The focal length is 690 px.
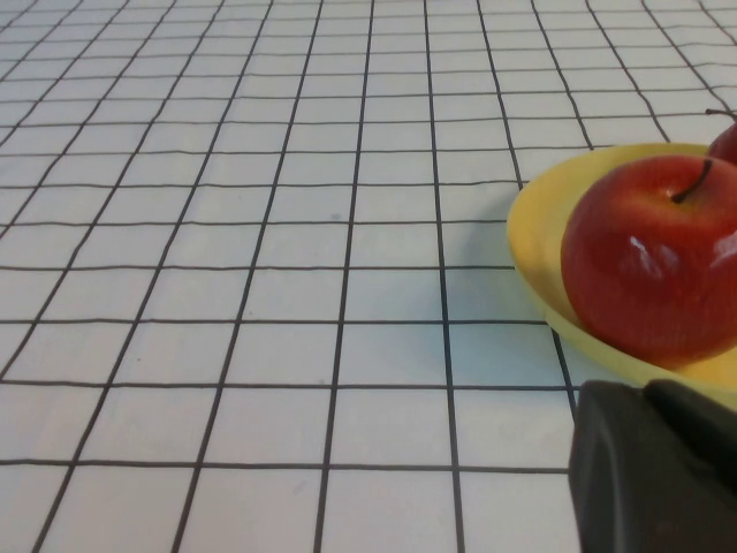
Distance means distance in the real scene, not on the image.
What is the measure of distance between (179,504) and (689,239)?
203mm

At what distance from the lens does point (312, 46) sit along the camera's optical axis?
1.904 ft

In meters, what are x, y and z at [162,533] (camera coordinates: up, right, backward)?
(-0.087, -0.070, -0.245)

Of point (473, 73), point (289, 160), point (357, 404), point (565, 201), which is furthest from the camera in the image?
point (473, 73)

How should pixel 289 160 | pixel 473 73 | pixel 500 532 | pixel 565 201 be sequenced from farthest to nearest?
pixel 473 73 → pixel 289 160 → pixel 565 201 → pixel 500 532

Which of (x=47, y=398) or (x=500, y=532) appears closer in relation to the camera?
(x=500, y=532)

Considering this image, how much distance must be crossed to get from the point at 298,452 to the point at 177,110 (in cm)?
32.1

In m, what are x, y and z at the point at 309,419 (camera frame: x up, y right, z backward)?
(-0.054, -0.022, -0.280)

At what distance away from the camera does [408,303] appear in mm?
330

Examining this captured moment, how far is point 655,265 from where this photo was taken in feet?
0.81

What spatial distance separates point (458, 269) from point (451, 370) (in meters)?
0.07

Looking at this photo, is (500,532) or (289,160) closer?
(500,532)

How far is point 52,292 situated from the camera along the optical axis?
1.152ft

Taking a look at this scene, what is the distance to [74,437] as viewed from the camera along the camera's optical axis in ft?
0.92

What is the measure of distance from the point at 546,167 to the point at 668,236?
0.590ft

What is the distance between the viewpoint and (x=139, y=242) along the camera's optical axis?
0.38m

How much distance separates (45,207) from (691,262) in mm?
346

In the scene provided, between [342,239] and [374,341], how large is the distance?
0.08 m

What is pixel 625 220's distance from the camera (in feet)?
0.84

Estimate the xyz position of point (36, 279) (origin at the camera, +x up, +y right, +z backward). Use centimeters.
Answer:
(0.3, -16.8, -36.0)

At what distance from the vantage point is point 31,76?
0.56 m

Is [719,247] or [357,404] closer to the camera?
[719,247]

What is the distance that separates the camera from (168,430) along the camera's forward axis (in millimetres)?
280
